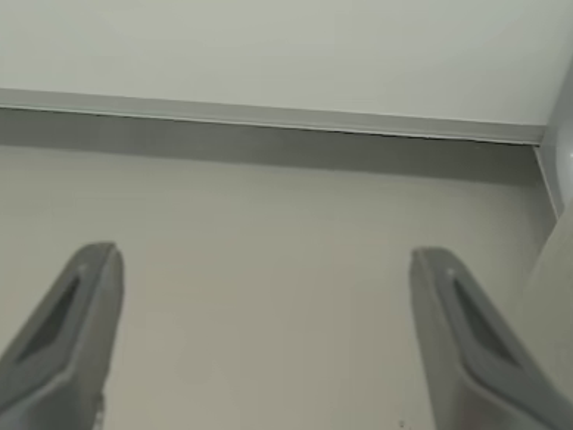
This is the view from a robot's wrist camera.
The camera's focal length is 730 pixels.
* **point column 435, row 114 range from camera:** 0.61 m
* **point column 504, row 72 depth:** 0.58 m
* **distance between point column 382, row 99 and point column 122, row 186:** 0.24 m
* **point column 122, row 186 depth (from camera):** 0.66 m
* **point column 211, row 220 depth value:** 0.63 m
